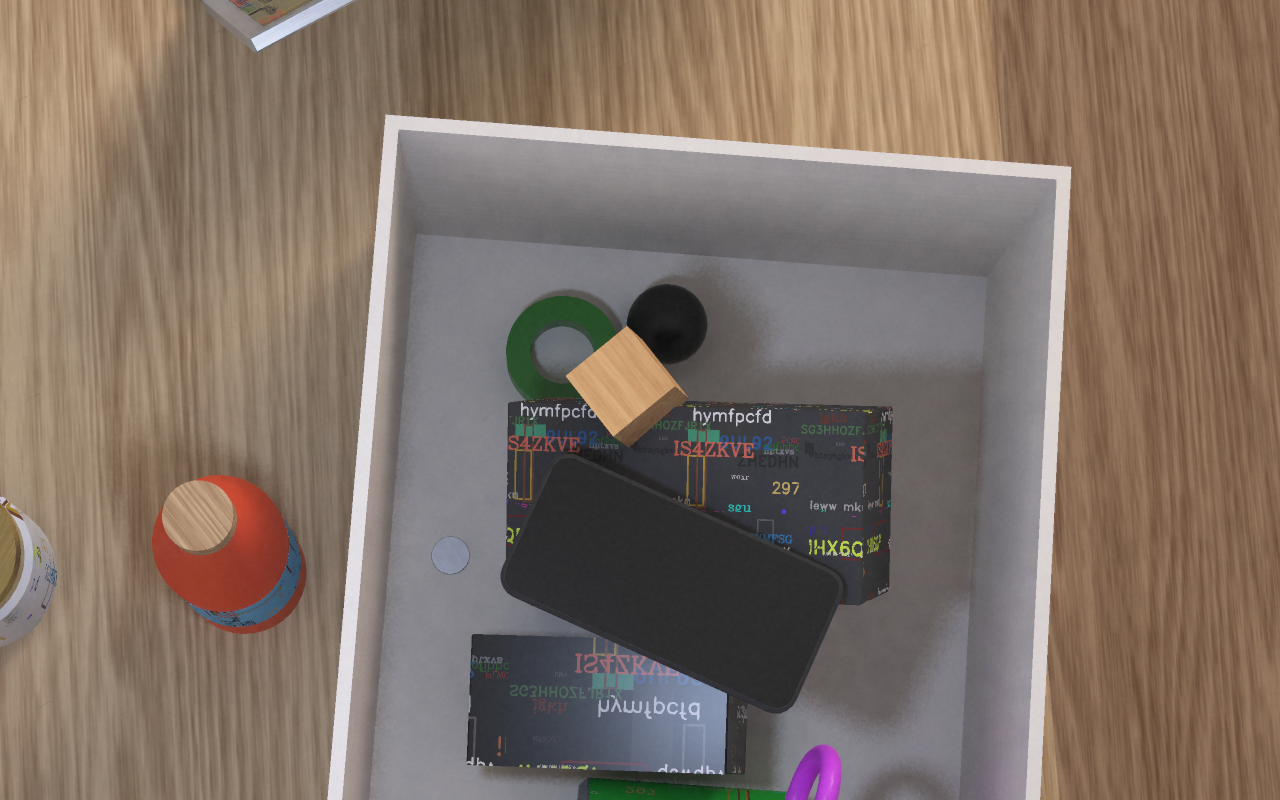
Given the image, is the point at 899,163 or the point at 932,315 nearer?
the point at 899,163

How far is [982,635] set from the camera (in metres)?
1.533

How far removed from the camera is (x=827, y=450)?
4.712ft

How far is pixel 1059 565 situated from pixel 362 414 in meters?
1.140

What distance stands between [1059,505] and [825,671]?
34.61 inches

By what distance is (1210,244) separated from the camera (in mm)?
2466

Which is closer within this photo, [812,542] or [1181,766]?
[812,542]

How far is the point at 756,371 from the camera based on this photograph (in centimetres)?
160.4

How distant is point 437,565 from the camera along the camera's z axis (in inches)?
62.25

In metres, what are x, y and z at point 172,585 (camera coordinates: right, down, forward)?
(-0.210, 0.083, 1.439)

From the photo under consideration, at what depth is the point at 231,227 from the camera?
5.281ft

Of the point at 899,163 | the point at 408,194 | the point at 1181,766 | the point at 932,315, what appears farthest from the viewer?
the point at 1181,766

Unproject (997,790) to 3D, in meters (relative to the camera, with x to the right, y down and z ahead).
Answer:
(0.161, 0.176, 1.444)

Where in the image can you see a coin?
[450,555]

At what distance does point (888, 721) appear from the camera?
5.179 feet

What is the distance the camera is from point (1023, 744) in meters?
1.376

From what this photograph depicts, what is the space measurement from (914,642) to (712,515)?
18.1 cm

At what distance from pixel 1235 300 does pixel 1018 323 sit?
1011 mm

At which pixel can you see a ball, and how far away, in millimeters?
(669, 322), 1566 millimeters
